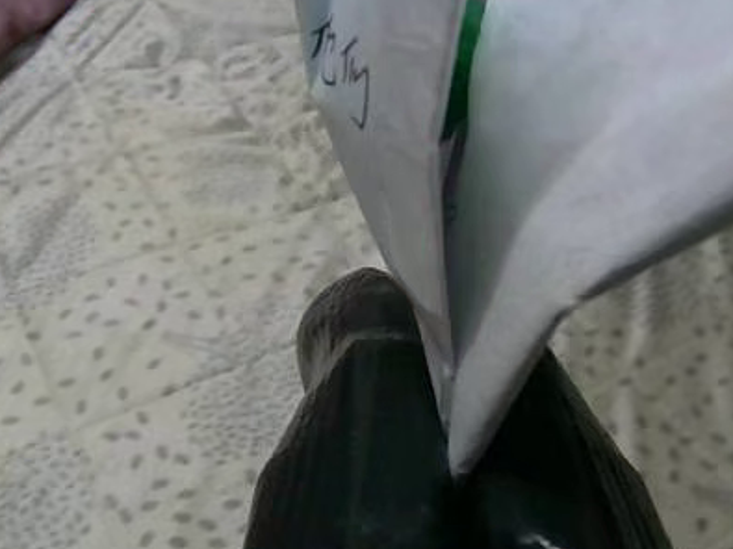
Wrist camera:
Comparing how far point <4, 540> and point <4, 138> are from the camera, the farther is point <4, 138>.
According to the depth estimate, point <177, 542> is 0.353 m from the camera.
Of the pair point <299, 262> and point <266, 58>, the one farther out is point <266, 58>.
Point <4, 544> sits 0.344 m from the camera.
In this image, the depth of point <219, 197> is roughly 0.503 m.
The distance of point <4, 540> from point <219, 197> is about 0.244 m.
